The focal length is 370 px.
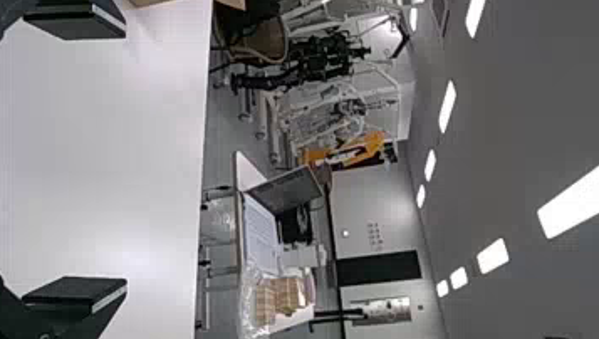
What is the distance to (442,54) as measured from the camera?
4888 mm

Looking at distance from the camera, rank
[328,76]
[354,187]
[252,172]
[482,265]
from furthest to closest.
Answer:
[354,187] → [482,265] → [328,76] → [252,172]

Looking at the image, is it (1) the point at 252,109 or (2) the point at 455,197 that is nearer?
(1) the point at 252,109

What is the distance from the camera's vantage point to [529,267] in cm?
346.2

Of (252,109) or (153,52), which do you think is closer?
(153,52)

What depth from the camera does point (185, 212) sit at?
0.564 metres

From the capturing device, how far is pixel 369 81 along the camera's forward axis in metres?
4.678

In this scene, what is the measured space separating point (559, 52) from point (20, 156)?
328.4cm

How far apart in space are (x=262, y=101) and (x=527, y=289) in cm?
328.5

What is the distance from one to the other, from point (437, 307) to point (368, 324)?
1.177 m

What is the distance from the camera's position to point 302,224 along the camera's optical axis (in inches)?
64.25

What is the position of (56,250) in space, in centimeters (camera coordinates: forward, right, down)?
(31.5, -21.2, 7.1)

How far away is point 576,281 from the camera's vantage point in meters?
2.817

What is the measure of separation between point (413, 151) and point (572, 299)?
3799mm

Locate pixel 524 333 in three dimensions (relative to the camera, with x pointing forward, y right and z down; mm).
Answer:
(3712, 2256, 1641)

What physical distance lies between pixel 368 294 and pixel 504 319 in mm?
2446

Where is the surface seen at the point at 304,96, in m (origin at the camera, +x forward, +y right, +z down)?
(4.745, 0.065, -0.959)

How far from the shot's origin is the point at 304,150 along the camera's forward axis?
5605 millimetres

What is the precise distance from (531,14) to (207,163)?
281.7cm

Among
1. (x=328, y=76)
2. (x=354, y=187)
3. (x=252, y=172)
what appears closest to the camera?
(x=252, y=172)

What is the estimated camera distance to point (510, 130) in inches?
136.73

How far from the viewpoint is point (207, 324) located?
2208mm

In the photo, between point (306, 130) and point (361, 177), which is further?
point (361, 177)
